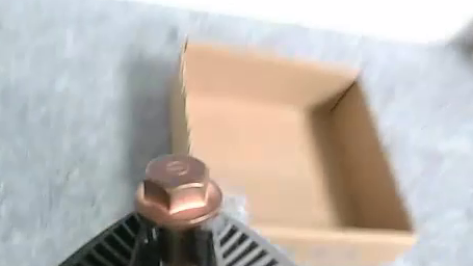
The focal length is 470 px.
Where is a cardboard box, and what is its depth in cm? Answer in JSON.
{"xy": [282, 129], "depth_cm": 39.4}
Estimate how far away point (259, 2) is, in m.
0.467
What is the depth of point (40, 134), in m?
0.325
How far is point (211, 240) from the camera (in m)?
0.107
